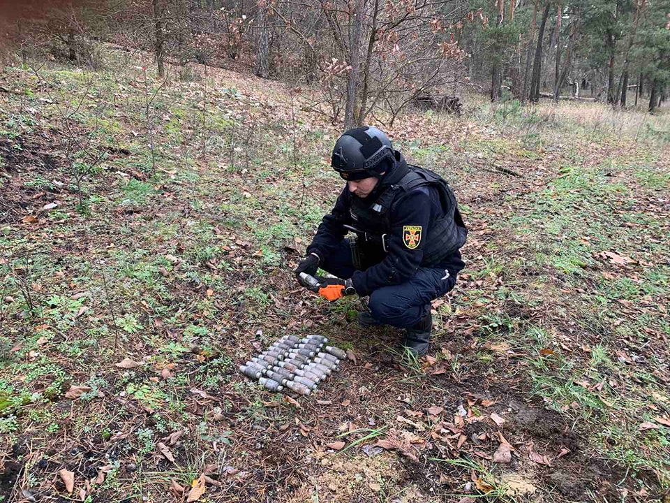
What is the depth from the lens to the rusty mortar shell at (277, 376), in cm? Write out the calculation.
Edge pixels: (266, 371), (286, 382)
Actual span parallel to the image plane ≈ 15.9 cm
Span in the image = √((286 - 266)² + (382 - 371)²) = 23 px
Focal length ≈ 430 px
Distance from the camera = focal length · actual span / span in the image = 430 · 15.9 / 23 = 297.3 cm
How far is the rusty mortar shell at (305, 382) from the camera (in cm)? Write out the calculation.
Edge pixels: (294, 376), (316, 388)
Actual span parallel to the image plane ≈ 17.6 cm
Span in the image = √((316 - 294)² + (388 - 376)²) = 25 px
Distance from the camera = focal length · actual span / span in the image = 430 · 17.6 / 25 = 302.7 cm
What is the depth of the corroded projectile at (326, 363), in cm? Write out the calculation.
Edge pixels: (315, 357), (336, 368)
Actual span parallel to the image plane ≈ 17.5 cm
Span in the image = √((336 - 315)² + (368 - 357)²) = 24 px
Distance from the camera = focal length · actual span / span in the image = 430 · 17.5 / 24 = 313.5 cm
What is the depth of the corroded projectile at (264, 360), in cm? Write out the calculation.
Edge pixels: (250, 360), (277, 360)
Actual span parallel to the image plane ≈ 19.8 cm
Span in the image = 277 - 250 = 27 px
Distance from the camera = focal length · actual span / span in the image = 430 · 19.8 / 27 = 315.3 cm
